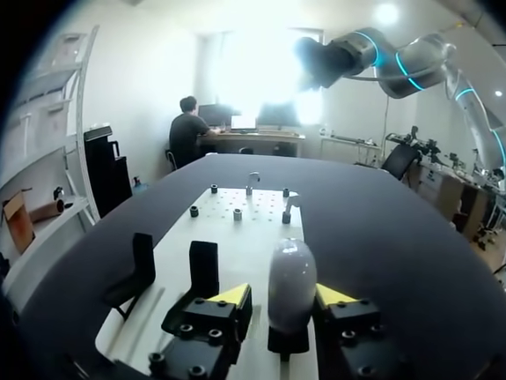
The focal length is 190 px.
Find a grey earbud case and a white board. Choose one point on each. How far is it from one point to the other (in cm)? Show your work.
Grey earbud case: pixel (292, 278), depth ≈ 7.9 cm
White board: pixel (245, 230), depth ≈ 20.4 cm
Gap across the image ≈ 4.6 cm
Depth gap = 20.4 - 7.9 = 12.5 cm
Distance = √(gap across the image² + depth gap²) = √(4.6² + 12.5²) = 13.3 cm
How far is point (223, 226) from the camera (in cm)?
21.0
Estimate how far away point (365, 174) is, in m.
0.520
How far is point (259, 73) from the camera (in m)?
2.164
